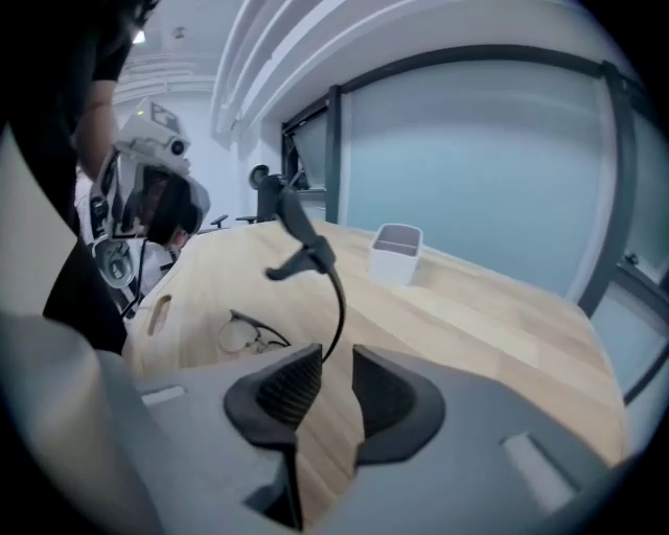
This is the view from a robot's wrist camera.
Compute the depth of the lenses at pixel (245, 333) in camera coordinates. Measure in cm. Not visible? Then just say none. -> 17.7 centimetres
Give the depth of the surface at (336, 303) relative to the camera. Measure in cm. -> 24.3 centimetres
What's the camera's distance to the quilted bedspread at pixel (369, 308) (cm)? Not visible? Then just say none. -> none
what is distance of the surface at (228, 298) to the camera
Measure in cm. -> 24.1 centimetres
